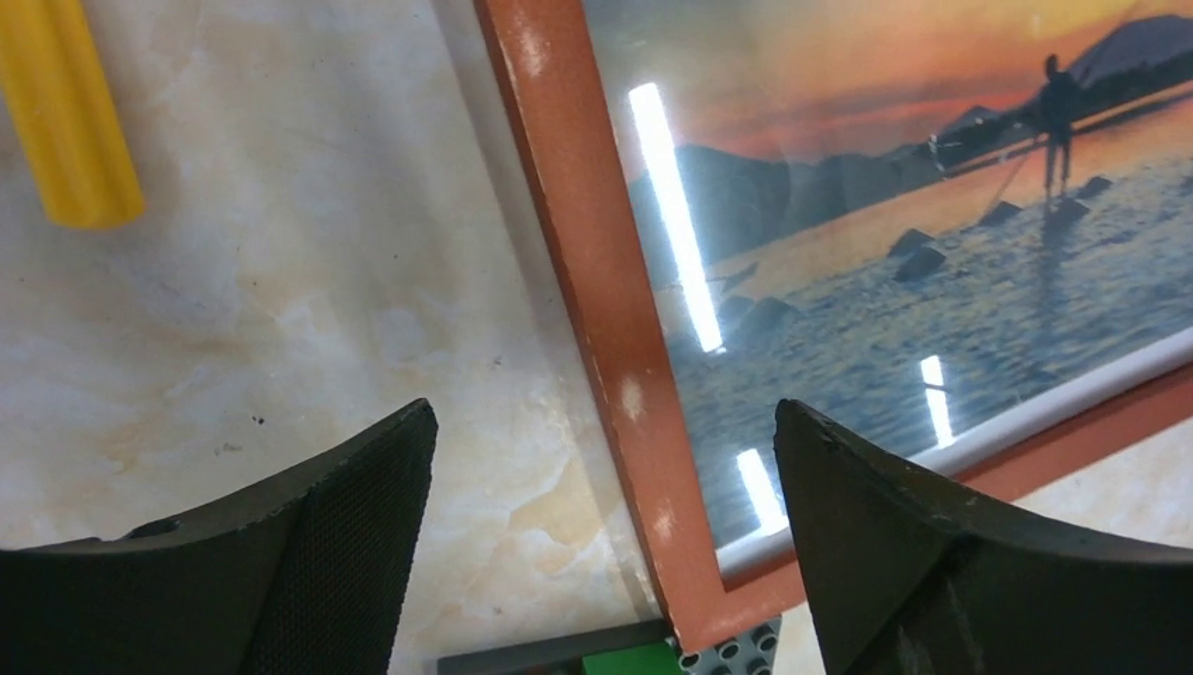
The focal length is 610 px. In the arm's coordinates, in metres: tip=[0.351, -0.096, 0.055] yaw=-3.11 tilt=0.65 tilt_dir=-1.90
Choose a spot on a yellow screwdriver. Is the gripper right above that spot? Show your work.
Yellow screwdriver: pixel (51, 71)
Going straight down, the gripper lands at: (579, 378)
Offset right in the picture: about -0.109 m
Offset up in the picture: about 0.076 m
Picture right, in the arm's axes = (cos(yaw), sin(yaw)) = (cos(-3.11), sin(-3.11)) = (-1.000, -0.032)
Picture up, in the arm's axes = (-sin(yaw), cos(yaw)) = (0.032, -1.000)
Move = offset right * picture right + offset up * picture up = -0.109 * (-1.000, -0.032) + 0.076 * (0.032, -1.000) = (0.111, -0.073) m
Target = tip + move = (0.351, -0.096) + (0.111, -0.073) = (0.462, -0.169) m
Distance to move = sqrt(0.111^2 + (-0.073)^2) = 0.133 m
Lined up (within 0.02 m)? 0.133 >= 0.02, so no
